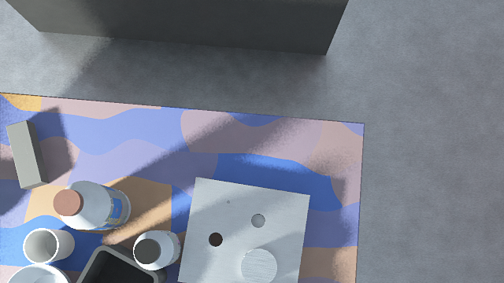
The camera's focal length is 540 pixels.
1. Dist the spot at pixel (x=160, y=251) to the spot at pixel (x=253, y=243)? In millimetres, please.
approximately 145 mm
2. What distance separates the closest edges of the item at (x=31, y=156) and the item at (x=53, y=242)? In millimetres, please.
approximately 68 mm
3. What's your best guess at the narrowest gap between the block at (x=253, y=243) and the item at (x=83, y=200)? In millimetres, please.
approximately 87 mm
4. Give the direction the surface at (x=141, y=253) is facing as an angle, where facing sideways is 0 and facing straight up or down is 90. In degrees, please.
approximately 90°
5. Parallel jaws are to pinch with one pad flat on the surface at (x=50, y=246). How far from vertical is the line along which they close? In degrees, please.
approximately 1°
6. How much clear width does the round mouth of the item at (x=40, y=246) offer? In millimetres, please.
approximately 42 mm
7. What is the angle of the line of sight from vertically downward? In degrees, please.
approximately 9°
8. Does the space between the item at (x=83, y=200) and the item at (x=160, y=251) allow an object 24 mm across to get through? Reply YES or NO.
YES
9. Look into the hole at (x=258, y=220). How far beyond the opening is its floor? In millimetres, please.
approximately 27 mm
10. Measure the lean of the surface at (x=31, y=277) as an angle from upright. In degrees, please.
approximately 32°
